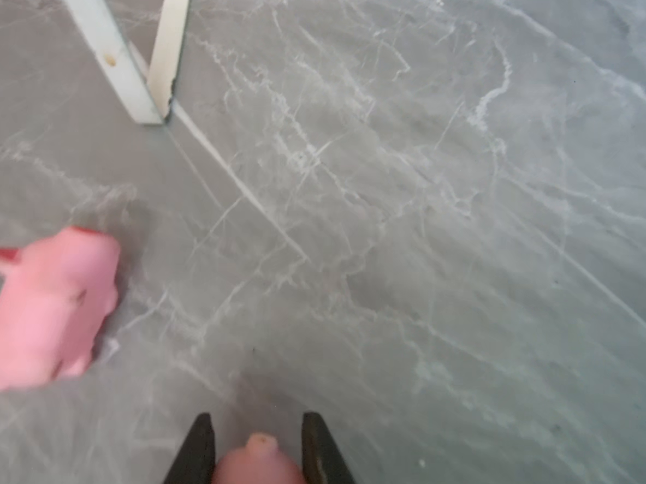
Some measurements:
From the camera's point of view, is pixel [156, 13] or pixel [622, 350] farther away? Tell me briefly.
My answer is pixel [156, 13].
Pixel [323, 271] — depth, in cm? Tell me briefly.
Its depth is about 12.9 cm.
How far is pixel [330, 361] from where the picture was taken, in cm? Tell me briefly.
Approximately 12.1 cm.
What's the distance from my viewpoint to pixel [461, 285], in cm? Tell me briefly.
It's roughly 13.2 cm from the lens.
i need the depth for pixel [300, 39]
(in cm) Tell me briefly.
The depth is 15.6 cm.
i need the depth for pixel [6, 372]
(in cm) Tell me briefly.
8.8 cm.
